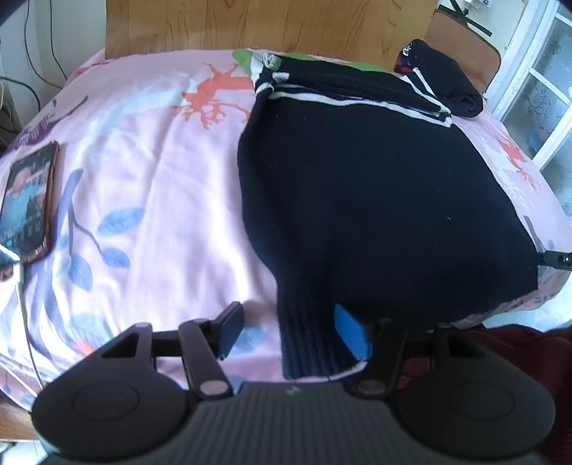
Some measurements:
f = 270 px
Between the dark navy knitted sweater at pixel [375, 186] and the pink printed bedsheet at pixel [161, 186], the one that lies farther from the camera is the dark navy knitted sweater.
Of the point at [433, 299] and the wooden headboard at pixel [250, 25], the lower depth value goes to the point at [433, 299].
The point at [504, 219] lies at roughly 24.6 centimeters from the camera.
The distance between the camera and the point at [145, 70] comes out to 33.3 centimeters.
In terms of distance to the camera, between the point at [198, 101] and the point at [103, 267] the larger belongs to the point at [198, 101].
